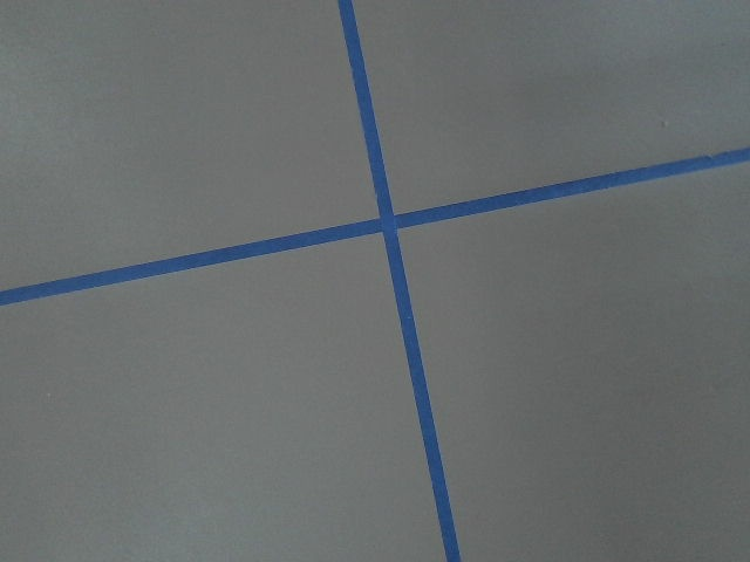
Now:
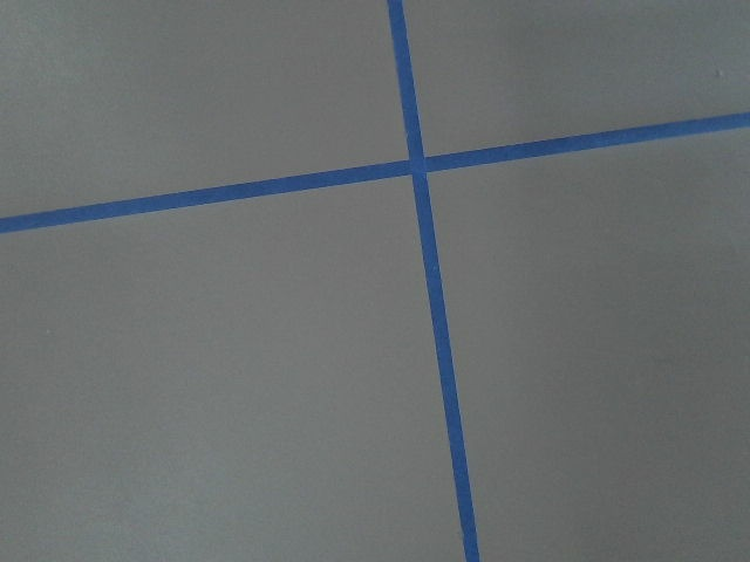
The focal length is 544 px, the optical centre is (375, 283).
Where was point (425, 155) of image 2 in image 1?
[395, 213]
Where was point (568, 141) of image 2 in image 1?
[527, 193]
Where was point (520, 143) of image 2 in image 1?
[483, 197]
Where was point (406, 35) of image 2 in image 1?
[371, 105]
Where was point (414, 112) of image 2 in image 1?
[382, 175]
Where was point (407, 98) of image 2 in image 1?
[375, 162]
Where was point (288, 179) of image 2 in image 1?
[268, 242]
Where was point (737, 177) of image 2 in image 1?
[689, 218]
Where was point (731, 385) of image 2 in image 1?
[699, 415]
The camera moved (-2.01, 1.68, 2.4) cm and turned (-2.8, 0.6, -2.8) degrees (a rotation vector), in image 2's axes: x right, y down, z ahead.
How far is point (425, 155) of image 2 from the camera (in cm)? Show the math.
In image 1: (395, 213)
Lens distortion: small
With the camera's turn undone = (395, 213) rotated by (2.8, -0.6, 2.8) degrees = (393, 187)
Parallax in x = 393 - 425 = -32 px
Pixels from centre = 393 - 375 = 18 px
Depth = (focal length * move right - pixels from centre * move ahead) / parallax = (544 * (-2.01) - 18 * 2.4) / (-32) = (-1093.44 - 43.2) / (-32) = -1136.64 / (-32) = 35.5 cm
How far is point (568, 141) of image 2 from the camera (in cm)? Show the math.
In image 1: (527, 193)
Lens distortion: small
With the camera's turn undone = (527, 193) rotated by (2.8, -0.6, 2.8) degrees = (527, 173)
Parallax in x = 527 - 568 = -41 px
Pixels from centre = 527 - 375 = 152 px
Depth = (focal length * move right - pixels from centre * move ahead) / parallax = (544 * (-2.01) - 152 * 2.4) / (-41) = (-1093.44 - 364.8) / (-41) = -1458.24 / (-41) = 35.6 cm
